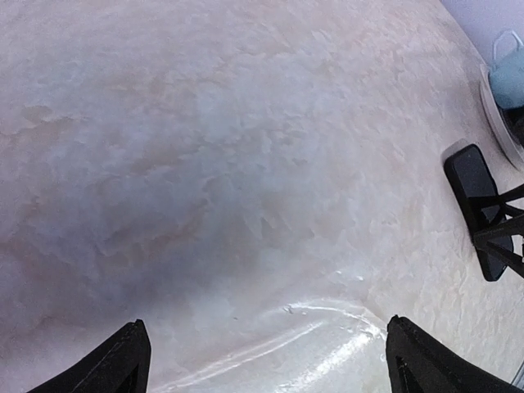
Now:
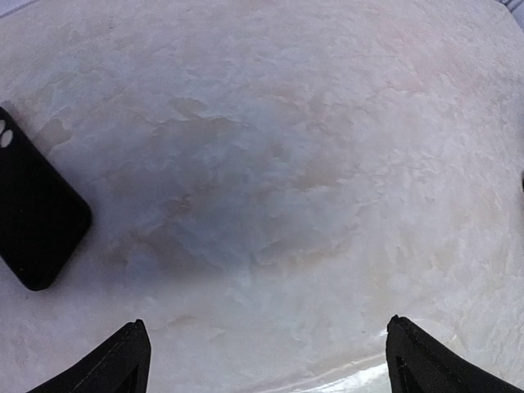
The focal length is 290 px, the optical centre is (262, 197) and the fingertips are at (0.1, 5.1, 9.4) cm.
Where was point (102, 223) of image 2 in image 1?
out of view
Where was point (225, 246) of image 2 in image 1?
[71, 242]
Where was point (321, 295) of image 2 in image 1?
[175, 281]
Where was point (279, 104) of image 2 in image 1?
[118, 93]
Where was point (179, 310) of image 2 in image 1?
[43, 312]
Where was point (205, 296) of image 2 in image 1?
[62, 295]
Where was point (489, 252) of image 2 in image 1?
[394, 209]
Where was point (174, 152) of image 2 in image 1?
[25, 159]
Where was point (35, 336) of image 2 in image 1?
out of view
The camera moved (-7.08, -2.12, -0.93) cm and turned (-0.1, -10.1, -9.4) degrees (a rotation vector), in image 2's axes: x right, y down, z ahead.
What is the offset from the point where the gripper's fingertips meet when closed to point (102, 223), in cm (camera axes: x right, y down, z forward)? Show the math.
Same point in image 1: out of view, so can't triangulate
Depth ≈ 17.2 cm
Right of the camera ≈ -10.7 cm
Down from the camera ≈ 1.8 cm
From the fingertips = (right, down, depth) - fingertips = (-10.7, 1.8, 17.2) - (0.1, 5.1, 9.4) = (-10.8, -3.3, 7.8) cm
Between the fingers? no
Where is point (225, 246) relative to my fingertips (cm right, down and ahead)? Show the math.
Same point in image 1: (71, 242)
Lens distortion: too large to triangulate
Depth ≈ 18.1 cm
Right of the camera ≈ -2.4 cm
Down from the camera ≈ 3.2 cm
From the fingertips = (right, down, depth) - fingertips = (-2.4, 3.2, 18.1) - (0.1, 5.1, 9.4) = (-2.5, -1.9, 8.7) cm
Between the fingers? no
